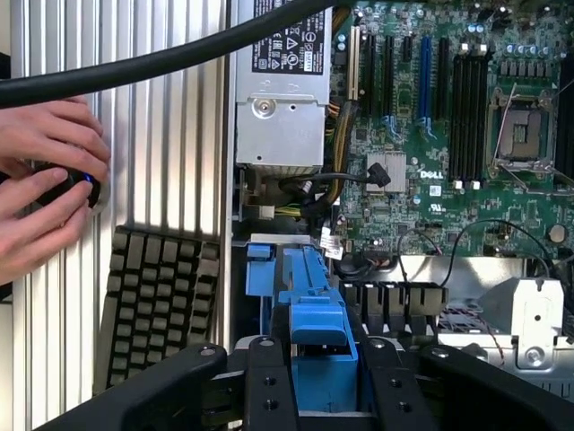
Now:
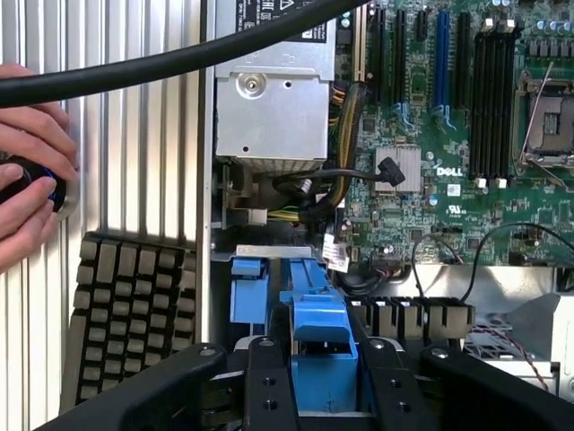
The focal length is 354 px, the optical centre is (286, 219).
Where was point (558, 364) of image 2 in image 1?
[517, 337]
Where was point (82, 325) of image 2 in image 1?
[114, 305]
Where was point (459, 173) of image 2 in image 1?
[440, 176]
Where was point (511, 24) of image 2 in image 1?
[484, 49]
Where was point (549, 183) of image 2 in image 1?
[517, 185]
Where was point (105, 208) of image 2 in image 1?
[132, 206]
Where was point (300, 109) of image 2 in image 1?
[302, 127]
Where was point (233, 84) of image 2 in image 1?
[250, 107]
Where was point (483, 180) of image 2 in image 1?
[460, 183]
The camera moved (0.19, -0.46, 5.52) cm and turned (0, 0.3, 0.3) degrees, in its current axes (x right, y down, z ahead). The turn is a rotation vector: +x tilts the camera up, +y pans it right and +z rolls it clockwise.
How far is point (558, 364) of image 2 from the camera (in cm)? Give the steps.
Same point in image 1: (517, 337)
Lens distortion: small
Without the rotation = (517, 337) rotated by (0, -0.3, -0.3) degrees = (515, 335)
Shift in x = 515 − 558 = -43 px
Pixels from centre = 515 − 286 = 229 px
Depth = (focal length × move right − pixels from centre × move ahead) ÷ shift = (354 × 0.19 − 229 × 5.52) ÷ (-43) = (67.26 − 1264.08) ÷ (-43) = -1196.82 ÷ (-43) = 27.8 cm
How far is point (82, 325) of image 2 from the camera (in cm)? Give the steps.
Same point in image 1: (114, 305)
Lens distortion: small
Without the rotation = (114, 305) rotated by (0, -0.3, -0.3) degrees = (112, 306)
Shift in x = 112 − 82 = 30 px
Pixels from centre = 112 − 286 = -174 px
Depth = (focal length × move right − pixels from centre × move ahead) ÷ shift = (354 × 0.19 − (-174) × 5.52) ÷ 30 = (67.26 − (-960.48)) ÷ 30 = 1027.74 ÷ 30 = 34.3 cm
